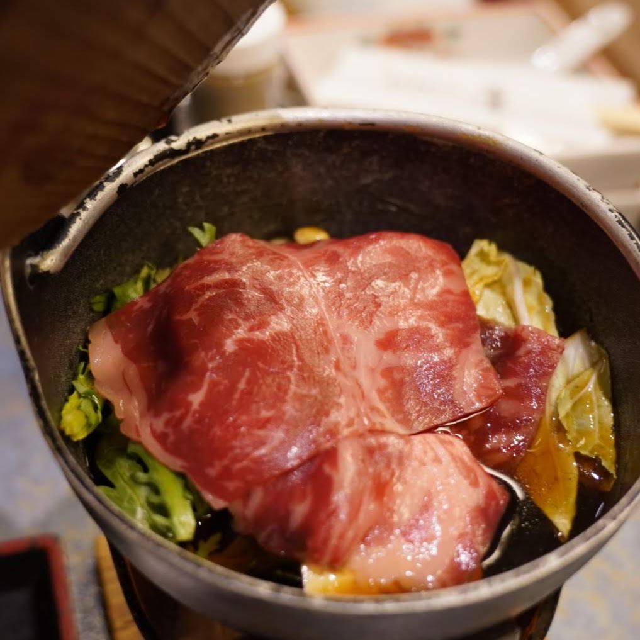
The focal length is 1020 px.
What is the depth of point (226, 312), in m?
0.27
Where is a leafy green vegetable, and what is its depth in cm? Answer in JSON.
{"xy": [570, 429], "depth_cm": 28.6}
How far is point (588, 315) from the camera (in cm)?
29.9
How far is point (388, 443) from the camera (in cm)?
26.1
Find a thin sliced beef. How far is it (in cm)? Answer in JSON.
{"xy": [291, 353], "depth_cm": 26.4}
